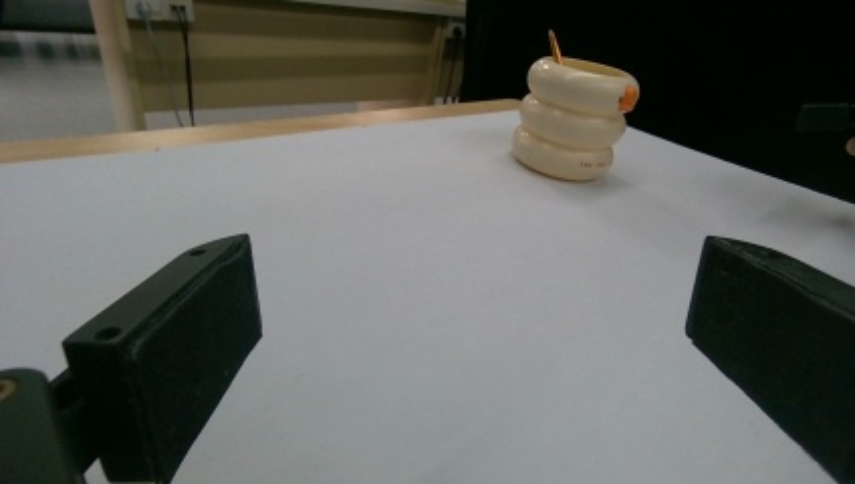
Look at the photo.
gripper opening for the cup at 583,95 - 3.8 inches
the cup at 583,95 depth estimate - 14.9 inches
